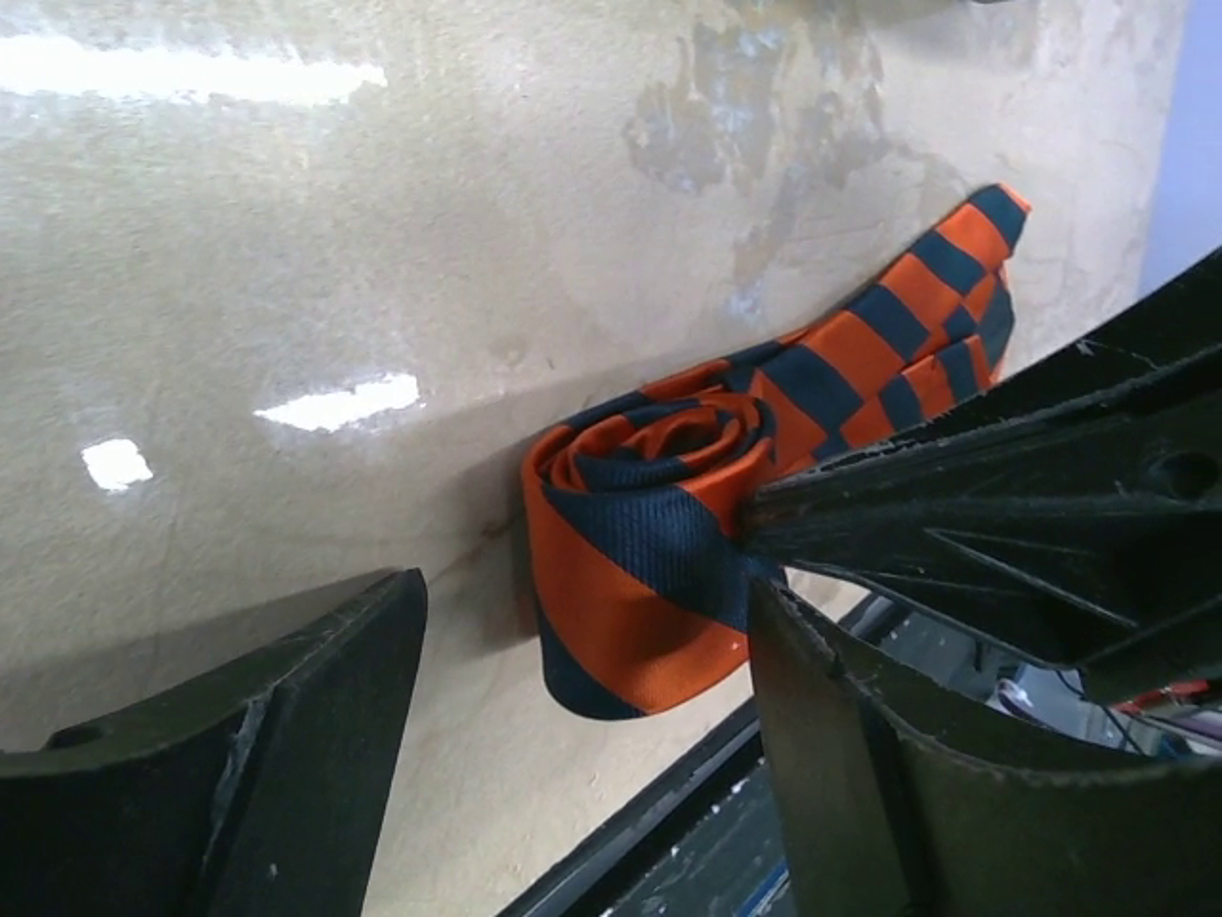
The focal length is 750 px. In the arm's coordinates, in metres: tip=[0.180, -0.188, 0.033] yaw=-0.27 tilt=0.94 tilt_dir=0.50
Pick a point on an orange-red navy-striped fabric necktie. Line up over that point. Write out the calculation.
Orange-red navy-striped fabric necktie: at (638, 482)
Spot straight below the gripper: (582, 587)
Error right in the image ~ 0.012 m
Error up in the image ~ 0.020 m
Image right, in the arm's axes = (cos(yaw), sin(yaw)) = (cos(-0.27), sin(-0.27)) = (0.964, -0.267)
Image up, in the arm's axes = (-sin(yaw), cos(yaw)) = (0.267, 0.964)
Move = error right * image right + error up * image up = 0.012 * (0.964, -0.267) + 0.020 * (0.267, 0.964) = (0.017, 0.016) m
Goal = tip + move = (0.180, -0.188) + (0.017, 0.016) = (0.197, -0.172) m
Length of the move = sqrt(0.017**2 + 0.016**2) = 0.023 m
Lined up before moving (within 0.02 m)? 0.023 >= 0.02, so no
